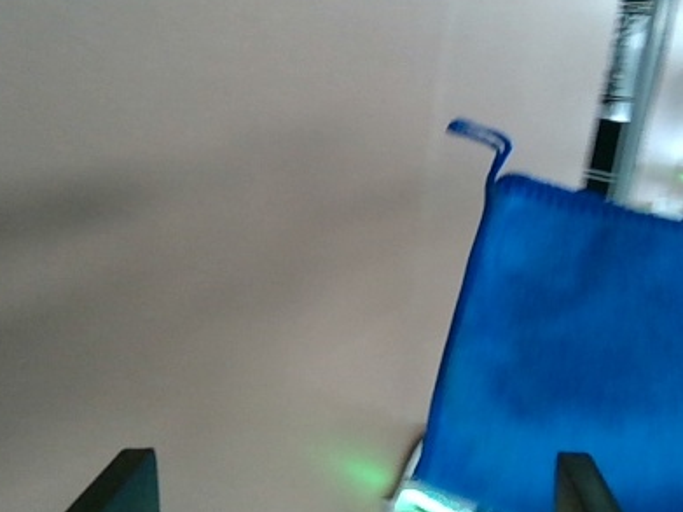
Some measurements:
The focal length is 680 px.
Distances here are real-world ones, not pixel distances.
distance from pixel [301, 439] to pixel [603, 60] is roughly 107 cm
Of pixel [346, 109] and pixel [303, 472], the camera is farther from pixel [303, 472].
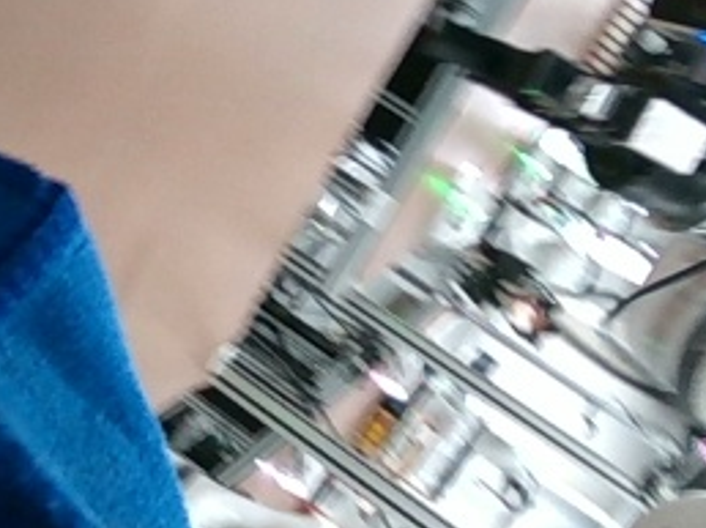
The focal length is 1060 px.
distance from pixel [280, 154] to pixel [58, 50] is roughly 65 cm
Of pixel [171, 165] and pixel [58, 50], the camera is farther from pixel [171, 165].
